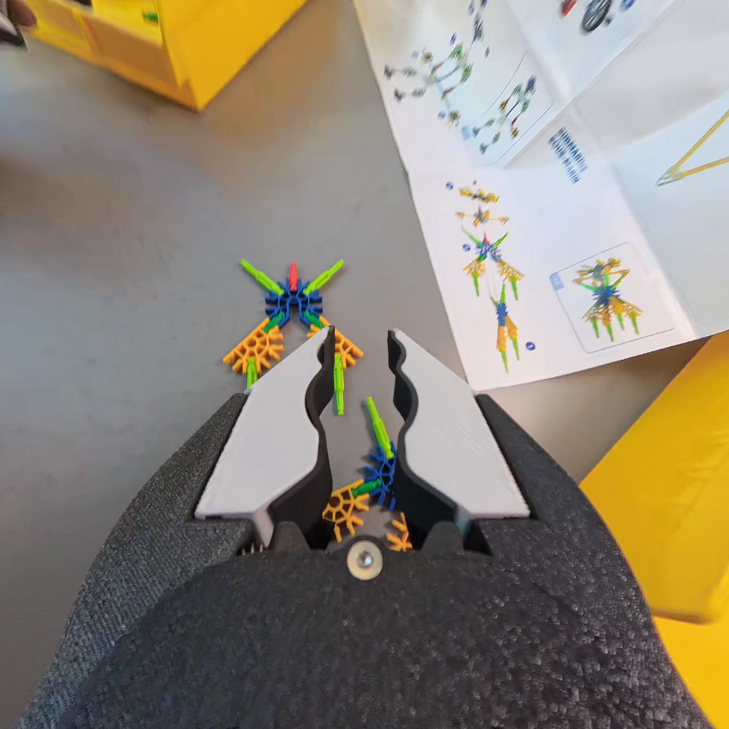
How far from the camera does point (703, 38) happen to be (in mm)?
170

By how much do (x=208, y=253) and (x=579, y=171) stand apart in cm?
27.7

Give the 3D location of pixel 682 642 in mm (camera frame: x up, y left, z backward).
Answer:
(-152, -174, -168)

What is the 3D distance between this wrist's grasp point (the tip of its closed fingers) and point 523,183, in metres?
0.215

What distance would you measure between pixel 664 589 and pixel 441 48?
1.395ft

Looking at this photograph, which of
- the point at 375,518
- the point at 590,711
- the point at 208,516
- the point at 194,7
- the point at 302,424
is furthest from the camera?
the point at 194,7

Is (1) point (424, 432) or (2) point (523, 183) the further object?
(2) point (523, 183)

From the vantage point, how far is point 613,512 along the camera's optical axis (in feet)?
0.473

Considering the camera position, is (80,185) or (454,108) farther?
(454,108)

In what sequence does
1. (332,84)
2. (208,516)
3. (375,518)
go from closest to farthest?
(208,516)
(375,518)
(332,84)

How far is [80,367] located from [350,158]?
0.798ft

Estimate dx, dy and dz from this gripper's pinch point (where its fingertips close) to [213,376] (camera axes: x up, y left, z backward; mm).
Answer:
(-22, 91, -32)

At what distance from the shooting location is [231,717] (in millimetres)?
37

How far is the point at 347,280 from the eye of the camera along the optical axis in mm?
218

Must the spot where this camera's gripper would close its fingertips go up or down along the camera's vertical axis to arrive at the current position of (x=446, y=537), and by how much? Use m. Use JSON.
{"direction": "down", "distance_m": 0.047}

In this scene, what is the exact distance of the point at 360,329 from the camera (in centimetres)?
20.7

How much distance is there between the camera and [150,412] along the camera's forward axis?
0.569 ft

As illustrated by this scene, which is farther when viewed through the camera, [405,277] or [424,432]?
[405,277]

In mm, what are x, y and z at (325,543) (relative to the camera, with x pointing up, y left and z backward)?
(-96, 21, -163)

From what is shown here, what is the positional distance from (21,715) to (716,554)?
0.269m

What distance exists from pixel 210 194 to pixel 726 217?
1.076 feet

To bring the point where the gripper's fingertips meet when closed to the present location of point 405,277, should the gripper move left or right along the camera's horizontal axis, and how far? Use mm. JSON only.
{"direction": "right", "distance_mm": 30}

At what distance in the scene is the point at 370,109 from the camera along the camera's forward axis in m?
0.276

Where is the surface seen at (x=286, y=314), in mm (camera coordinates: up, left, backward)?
(32, 50, -197)

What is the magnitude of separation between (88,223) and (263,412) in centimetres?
22.2

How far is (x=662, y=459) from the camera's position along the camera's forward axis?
0.494 ft

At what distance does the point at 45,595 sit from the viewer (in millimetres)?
142
